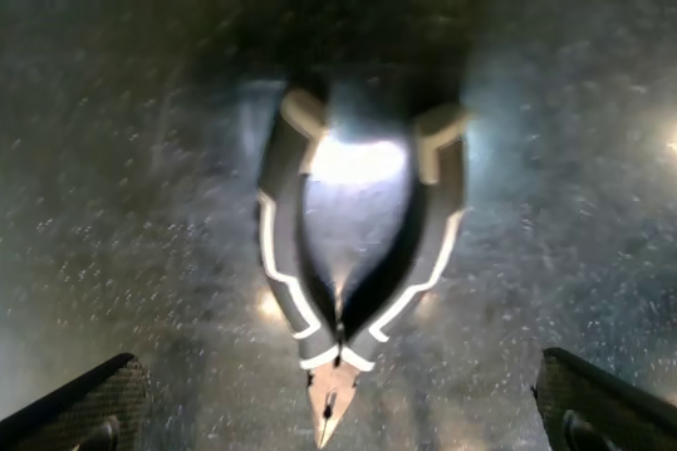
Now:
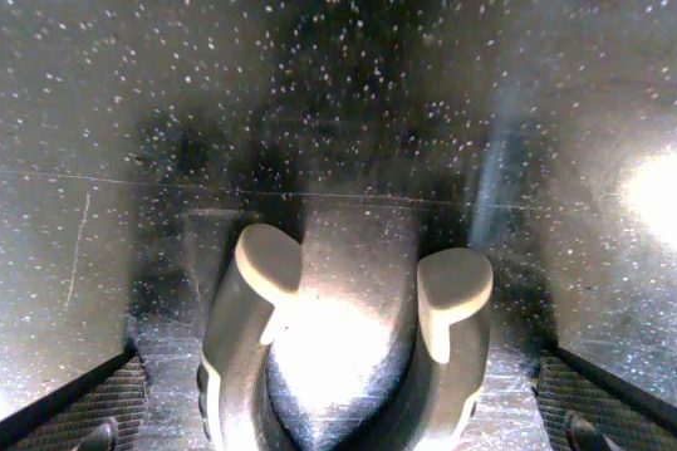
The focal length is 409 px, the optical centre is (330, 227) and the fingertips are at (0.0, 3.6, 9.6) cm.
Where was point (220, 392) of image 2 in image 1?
[275, 216]
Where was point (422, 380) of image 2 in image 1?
[419, 210]
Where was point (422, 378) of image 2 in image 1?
[419, 209]
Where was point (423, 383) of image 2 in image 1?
[420, 212]
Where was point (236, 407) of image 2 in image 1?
[284, 231]
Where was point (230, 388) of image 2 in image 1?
[281, 211]
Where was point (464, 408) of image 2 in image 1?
[449, 225]
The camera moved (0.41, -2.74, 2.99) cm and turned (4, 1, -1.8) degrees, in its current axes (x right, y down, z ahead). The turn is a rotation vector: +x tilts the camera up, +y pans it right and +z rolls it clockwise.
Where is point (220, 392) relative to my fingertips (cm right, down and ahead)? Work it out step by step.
Same point in image 1: (275, 216)
Lens distortion: small
Without the rotation = (275, 216) rotated by (-4, -1, 1.8) degrees = (268, 243)
Parallax in y = 243 - 392 = -149 px
Pixels from centre = 243 - 227 = 16 px
Depth = (focal length × move down - pixels from centre × move ahead) / parallax = (409 × (-2.74) - 16 × 2.99) / (-149) = (-1120.66 - 47.84) / (-149) = -1168.5 / (-149) = 7.8 cm
Right of the camera = (x - centre x) × depth / focal length = (220 - 330) × 7.8 / 409 = -2.1 cm
Down from the camera = (y - centre y) × depth / focal length = (392 - 227) × 7.8 / 409 = 3.1 cm
Offset = (right, down, depth) - fingertips = (-2.1, 3.1, 7.8) - (0.0, 3.6, 9.6) = (-2.1, -0.5, -1.8) cm
If I closed now, would that point be between the fingertips? maybe
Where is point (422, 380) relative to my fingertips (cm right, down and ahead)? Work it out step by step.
Same point in image 1: (419, 210)
Lens distortion: small
Without the rotation = (419, 210) rotated by (-4, -1, 1.8) degrees = (412, 241)
Parallax in y = 241 - 380 = -139 px
Pixels from centre = 241 - 227 = 14 px
Depth = (focal length × move down - pixels from centre × move ahead) / parallax = (409 × (-2.74) - 14 × 2.99) / (-139) = (-1120.66 - 41.86) / (-139) = -1162.52 / (-139) = 8.4 cm
Right of the camera = (x - centre x) × depth / focal length = (422 - 330) × 8.4 / 409 = 1.9 cm
Down from the camera = (y - centre y) × depth / focal length = (380 - 227) × 8.4 / 409 = 3.1 cm
Offset = (right, down, depth) - fingertips = (1.9, 3.1, 8.4) - (0.0, 3.6, 9.6) = (1.9, -0.5, -1.2) cm
If I closed now, would that point be between the fingertips? yes
